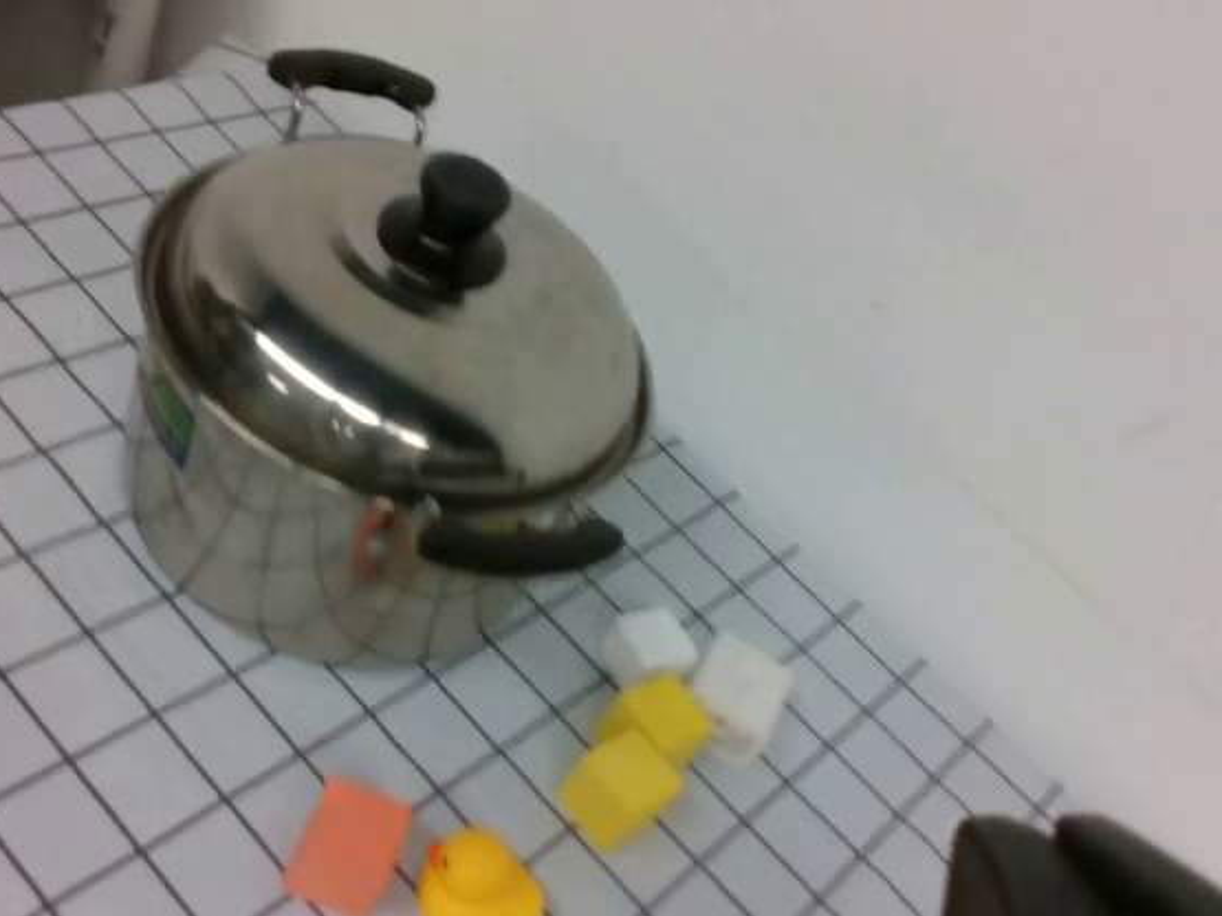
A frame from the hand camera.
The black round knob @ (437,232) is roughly 53 mm across.
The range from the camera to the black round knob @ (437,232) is 534 mm.
